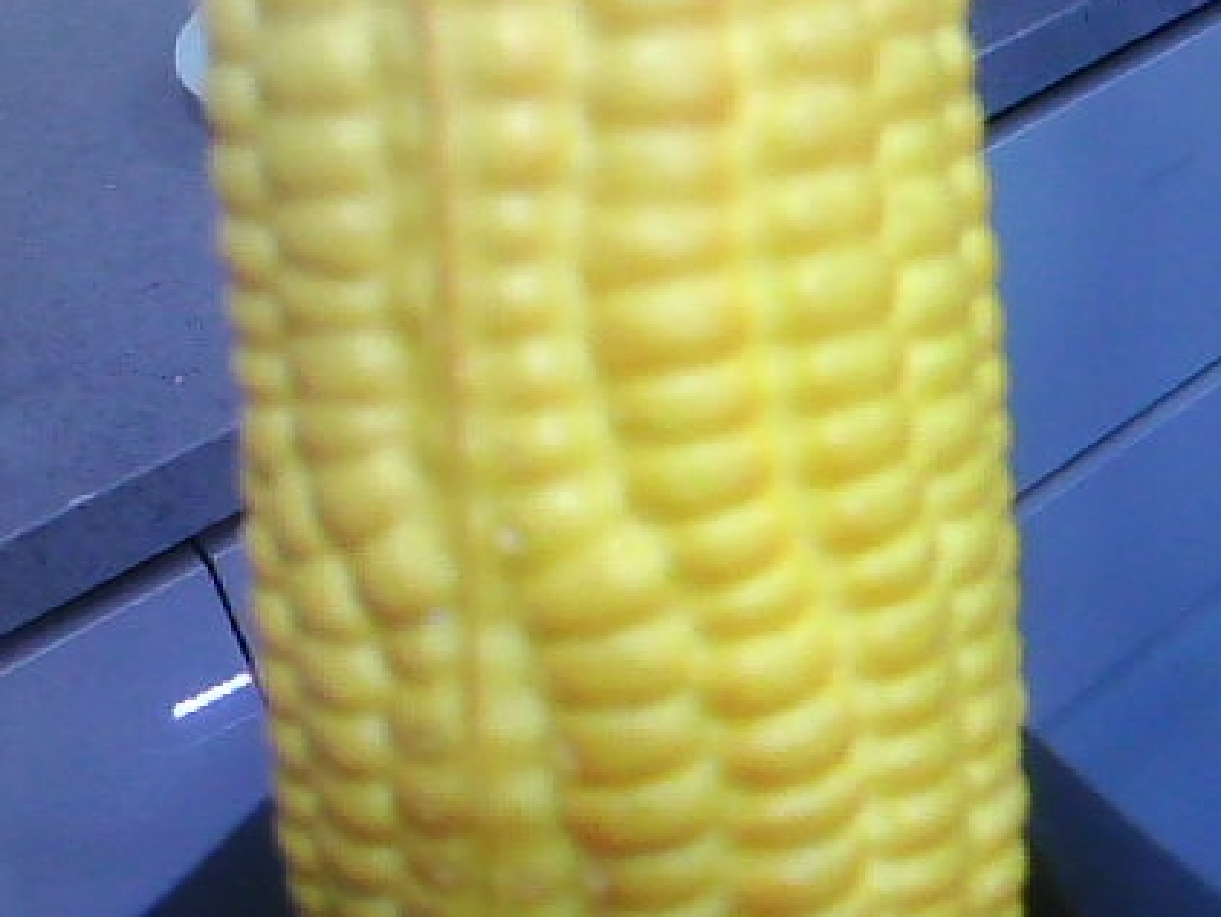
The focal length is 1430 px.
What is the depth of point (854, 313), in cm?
7.6
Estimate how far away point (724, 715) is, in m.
0.076
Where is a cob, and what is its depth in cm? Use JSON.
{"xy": [609, 247], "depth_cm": 7.0}
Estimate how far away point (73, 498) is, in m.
0.520
